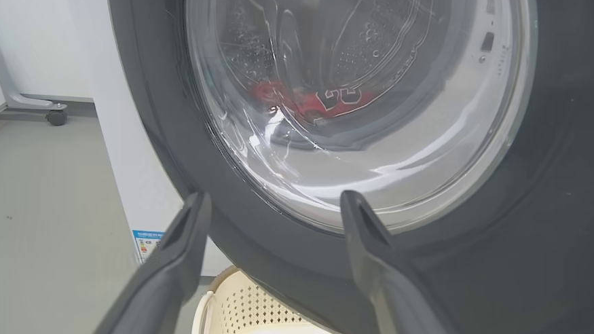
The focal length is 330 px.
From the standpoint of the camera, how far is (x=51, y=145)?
90.2cm

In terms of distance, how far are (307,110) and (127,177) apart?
10.46 inches

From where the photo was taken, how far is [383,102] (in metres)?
0.437

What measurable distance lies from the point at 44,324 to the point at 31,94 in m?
0.813

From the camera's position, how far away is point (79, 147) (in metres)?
0.905

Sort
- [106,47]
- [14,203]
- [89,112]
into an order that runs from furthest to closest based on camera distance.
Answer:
[89,112] → [14,203] → [106,47]

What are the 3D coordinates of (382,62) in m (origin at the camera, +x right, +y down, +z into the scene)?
(0.107, -0.131, 0.416)

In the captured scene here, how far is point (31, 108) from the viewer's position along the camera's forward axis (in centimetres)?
97.8

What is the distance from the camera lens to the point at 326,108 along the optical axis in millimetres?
454

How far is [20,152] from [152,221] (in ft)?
2.267

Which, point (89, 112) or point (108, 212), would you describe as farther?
point (89, 112)

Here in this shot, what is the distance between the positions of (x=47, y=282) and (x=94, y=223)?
0.153 metres

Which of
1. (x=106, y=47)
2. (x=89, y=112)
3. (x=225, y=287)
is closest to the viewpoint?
(x=106, y=47)

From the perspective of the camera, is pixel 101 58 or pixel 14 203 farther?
pixel 14 203

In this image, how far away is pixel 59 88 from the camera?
961 mm

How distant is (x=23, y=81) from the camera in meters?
0.939

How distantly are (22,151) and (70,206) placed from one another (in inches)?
13.17

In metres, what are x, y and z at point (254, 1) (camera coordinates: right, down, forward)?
(-0.049, -0.189, 0.361)

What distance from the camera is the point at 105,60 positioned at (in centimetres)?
34.7

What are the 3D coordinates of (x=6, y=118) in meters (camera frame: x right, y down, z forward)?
(-0.966, -0.157, 0.988)

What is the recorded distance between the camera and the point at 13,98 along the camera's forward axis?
3.118ft

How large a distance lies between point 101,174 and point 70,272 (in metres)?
0.309
